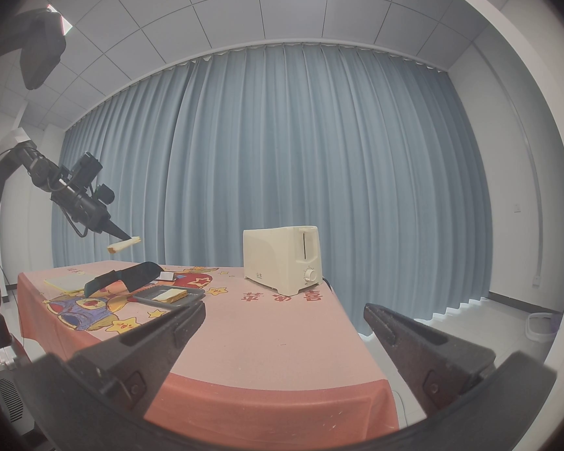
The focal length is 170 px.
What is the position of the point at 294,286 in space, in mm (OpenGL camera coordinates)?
(29, -142, -381)

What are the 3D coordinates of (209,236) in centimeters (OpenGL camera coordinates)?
(-54.8, -8.8, -123.3)

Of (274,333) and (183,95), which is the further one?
(183,95)

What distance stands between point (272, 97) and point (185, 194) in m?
1.095

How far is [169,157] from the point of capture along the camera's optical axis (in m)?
1.274

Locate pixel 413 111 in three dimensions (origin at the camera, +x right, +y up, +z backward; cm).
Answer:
(122.2, 106.7, -113.7)

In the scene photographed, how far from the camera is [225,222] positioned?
4.044ft

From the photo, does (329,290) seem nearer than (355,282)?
Yes

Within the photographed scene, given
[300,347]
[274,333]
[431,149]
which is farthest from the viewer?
[431,149]

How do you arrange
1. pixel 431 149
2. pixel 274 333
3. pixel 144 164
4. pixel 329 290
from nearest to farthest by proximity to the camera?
pixel 274 333 < pixel 329 290 < pixel 431 149 < pixel 144 164

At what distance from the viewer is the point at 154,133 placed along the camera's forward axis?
49.92 inches

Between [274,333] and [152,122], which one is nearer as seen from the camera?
[274,333]

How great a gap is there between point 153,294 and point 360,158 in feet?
4.703

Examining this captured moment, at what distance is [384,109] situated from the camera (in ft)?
3.858

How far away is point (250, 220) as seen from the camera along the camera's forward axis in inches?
47.78

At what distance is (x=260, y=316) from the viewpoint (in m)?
0.288

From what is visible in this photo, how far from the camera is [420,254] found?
112.7 cm

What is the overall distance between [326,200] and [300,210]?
0.208 meters

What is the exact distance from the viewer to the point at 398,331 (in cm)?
6.6

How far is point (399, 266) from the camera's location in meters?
1.141

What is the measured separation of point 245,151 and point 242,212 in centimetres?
48.1

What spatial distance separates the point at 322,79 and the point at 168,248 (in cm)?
198.0

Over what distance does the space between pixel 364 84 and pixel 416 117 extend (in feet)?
1.879
